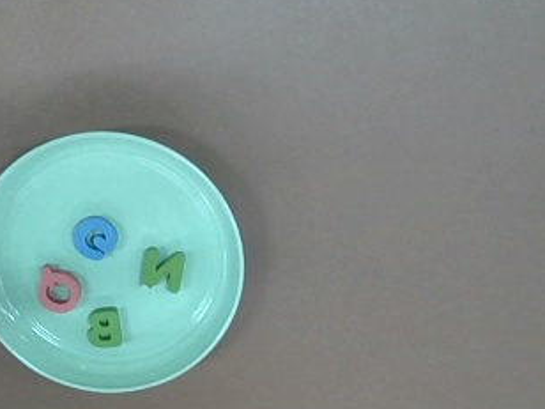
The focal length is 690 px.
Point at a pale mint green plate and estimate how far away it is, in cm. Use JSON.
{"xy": [163, 206], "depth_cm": 50.5}
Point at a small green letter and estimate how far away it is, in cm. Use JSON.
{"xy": [158, 270], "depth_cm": 51.5}
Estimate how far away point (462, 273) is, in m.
0.534
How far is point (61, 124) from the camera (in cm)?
48.6
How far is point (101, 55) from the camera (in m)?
0.471
